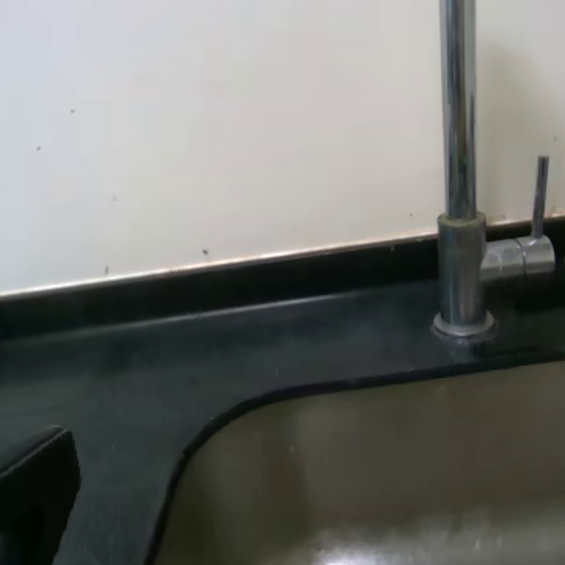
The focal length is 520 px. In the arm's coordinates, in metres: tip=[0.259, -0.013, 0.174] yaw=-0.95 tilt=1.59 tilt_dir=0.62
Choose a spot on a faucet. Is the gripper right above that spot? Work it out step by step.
Faucet: pixel (476, 261)
Where the gripper would land: below the picture
Gap right in the picture ≈ 0.094 m
Gap up in the picture ≈ 0.299 m
Picture right, in the arm's axes = (cos(yaw), sin(yaw)) = (cos(-0.95), sin(-0.95)) = (0.582, -0.813)
Picture up, in the arm's axes = (-sin(yaw), cos(yaw)) = (0.813, 0.582)
Move = gap right × picture right + gap up × picture up = 0.094 × (0.582, -0.813) + 0.299 × (0.813, 0.582) = (0.298, 0.098) m
Goal = tip + move = (0.259, -0.013) + (0.298, 0.098) = (0.557, 0.085) m
Length of the move = √(0.298² + 0.098²) = 0.314 m
Lined up (within 0.02 m)? 0.314 ≥ 0.02, so no
